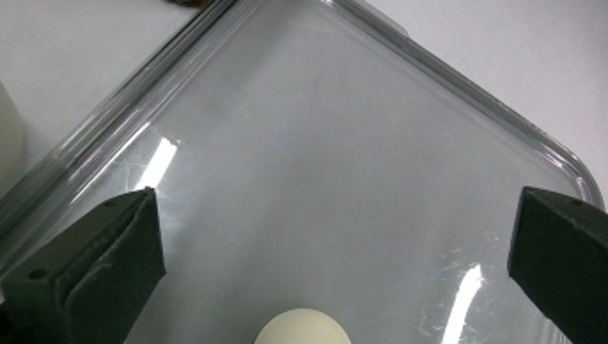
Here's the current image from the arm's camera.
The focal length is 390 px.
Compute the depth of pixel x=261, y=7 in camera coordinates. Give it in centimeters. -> 17.1 cm.
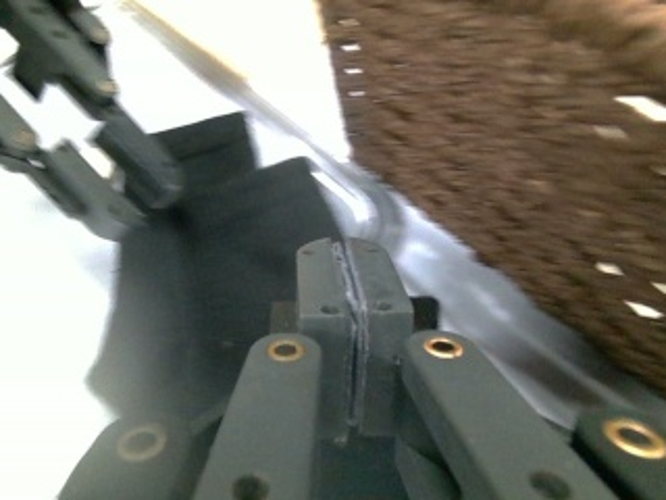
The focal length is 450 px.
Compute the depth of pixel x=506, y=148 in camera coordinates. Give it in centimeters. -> 13.4 cm.
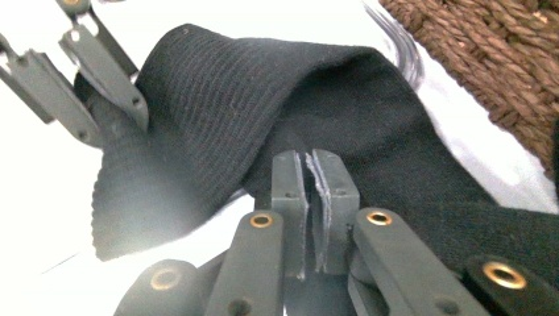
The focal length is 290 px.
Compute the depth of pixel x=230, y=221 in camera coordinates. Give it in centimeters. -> 9.5 cm.
